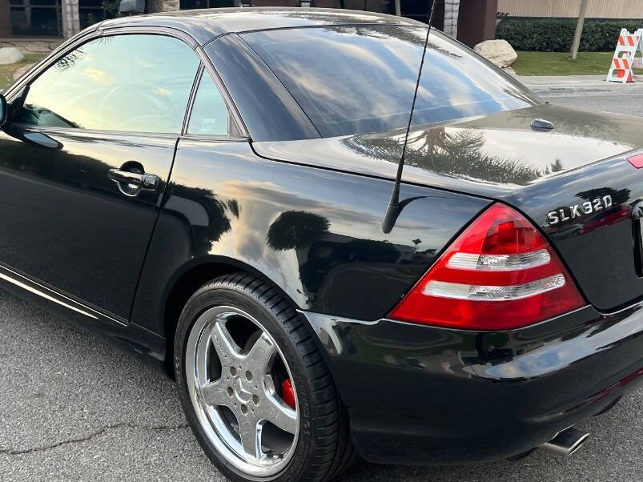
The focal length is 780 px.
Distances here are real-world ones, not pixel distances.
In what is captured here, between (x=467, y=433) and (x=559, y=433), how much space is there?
0.39 meters

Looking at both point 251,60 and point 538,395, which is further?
point 251,60

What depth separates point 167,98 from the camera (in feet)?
9.92

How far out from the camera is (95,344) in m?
3.82

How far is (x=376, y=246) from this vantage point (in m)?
2.17

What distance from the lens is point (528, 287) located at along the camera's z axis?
6.86 feet

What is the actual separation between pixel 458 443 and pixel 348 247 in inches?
25.1

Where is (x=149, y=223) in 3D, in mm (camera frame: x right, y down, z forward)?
(-618, -61, 2794)

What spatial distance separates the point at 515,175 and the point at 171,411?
1.77 m

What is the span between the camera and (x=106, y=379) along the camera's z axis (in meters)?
3.48

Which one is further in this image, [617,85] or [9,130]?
[617,85]

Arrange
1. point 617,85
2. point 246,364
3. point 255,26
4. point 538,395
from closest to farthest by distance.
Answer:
point 538,395, point 246,364, point 255,26, point 617,85

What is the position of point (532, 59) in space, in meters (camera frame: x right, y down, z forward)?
(5.67, -4.88, 21.23)

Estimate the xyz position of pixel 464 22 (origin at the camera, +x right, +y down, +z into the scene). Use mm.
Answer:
(4120, -6271, 22645)

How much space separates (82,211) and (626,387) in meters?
2.09

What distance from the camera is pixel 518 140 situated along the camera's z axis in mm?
2577

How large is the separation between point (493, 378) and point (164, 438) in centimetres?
147

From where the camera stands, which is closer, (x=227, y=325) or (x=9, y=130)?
(x=227, y=325)

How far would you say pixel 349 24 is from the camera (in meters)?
3.37

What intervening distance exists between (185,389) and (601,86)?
15.3 m

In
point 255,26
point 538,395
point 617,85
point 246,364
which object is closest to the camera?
point 538,395

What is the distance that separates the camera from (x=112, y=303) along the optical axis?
10.1 feet

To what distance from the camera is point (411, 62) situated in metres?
3.22
